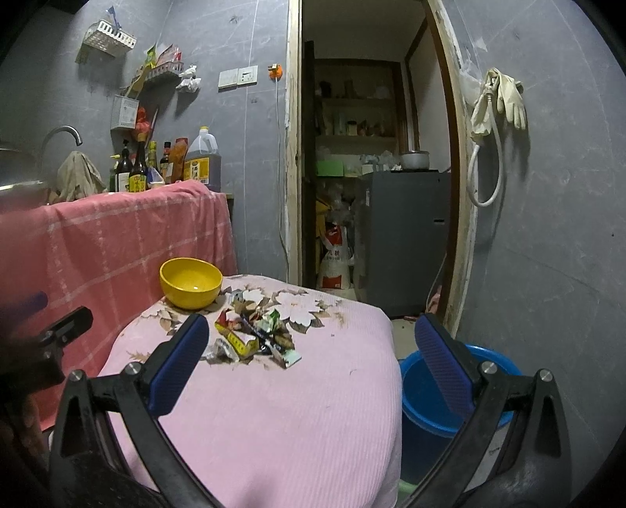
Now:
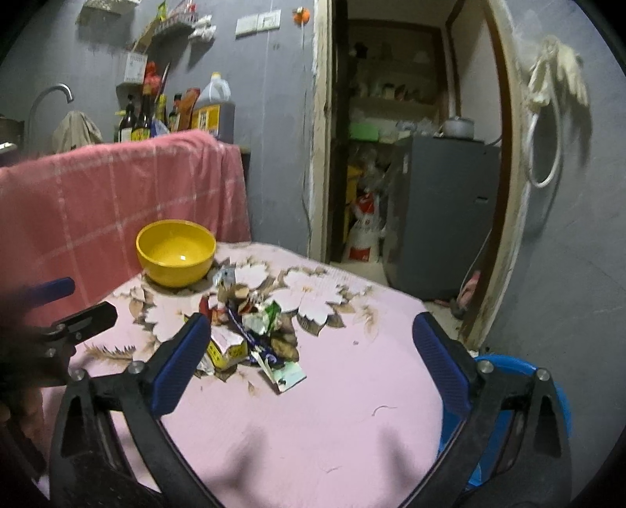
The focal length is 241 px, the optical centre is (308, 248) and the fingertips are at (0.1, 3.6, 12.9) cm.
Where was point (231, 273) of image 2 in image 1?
[240, 294]
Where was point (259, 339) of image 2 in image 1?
[267, 335]
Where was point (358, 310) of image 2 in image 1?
[332, 315]
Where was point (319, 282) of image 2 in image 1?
[302, 299]
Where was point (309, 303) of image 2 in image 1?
[296, 313]
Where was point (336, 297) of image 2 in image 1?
[316, 308]
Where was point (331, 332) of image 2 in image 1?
[315, 330]
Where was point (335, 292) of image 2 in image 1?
[314, 305]
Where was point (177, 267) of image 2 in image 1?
[196, 292]
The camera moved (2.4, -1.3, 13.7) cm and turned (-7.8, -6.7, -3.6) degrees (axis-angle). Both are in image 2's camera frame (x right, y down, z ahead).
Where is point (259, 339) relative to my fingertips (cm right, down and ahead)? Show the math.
In image 1: (267, 335)
Lens distortion: small
Without the rotation = (267, 335) rotated by (7.8, 6.7, 3.6) degrees = (292, 297)
Shift in y = 297 - 339 = -42 px
Pixels from centre = 297 - 248 = 49 px
Depth = (focal length * move down - pixels from centre * move ahead) / shift = (241 * (-1.3) - 49 * 13.7) / (-42) = (-313.3 - 671.3) / (-42) = -984.6 / (-42) = 23.4 cm
Right of the camera: about -5.1 cm
Down from the camera: about 9.4 cm
From the fingertips = (right, down, depth) - fingertips = (-5.1, 9.4, 23.4) - (0.1, 3.6, 12.9) = (-5.2, 5.8, 10.5) cm
Would closing now pinch that exact spot? no
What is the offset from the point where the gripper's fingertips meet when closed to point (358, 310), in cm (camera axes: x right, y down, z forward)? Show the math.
In image 1: (332, 315)
Lens distortion: small
Without the rotation = (332, 315) rotated by (7.8, 6.7, 3.6) degrees = (357, 284)
Shift in y = 284 - 310 = -26 px
Pixels from centre = 284 - 248 = 36 px
Depth = (focal length * move down - pixels from centre * move ahead) / shift = (241 * (-1.3) - 36 * 13.7) / (-26) = (-313.3 - 493.2) / (-26) = -806.5 / (-26) = 31.0 cm
Right of the camera: about 6.7 cm
Down from the camera: about 8.4 cm
From the fingertips = (right, down, depth) - fingertips = (6.7, 8.4, 31.0) - (0.1, 3.6, 12.9) = (6.6, 4.8, 18.1) cm
Would closing now pinch that exact spot? no
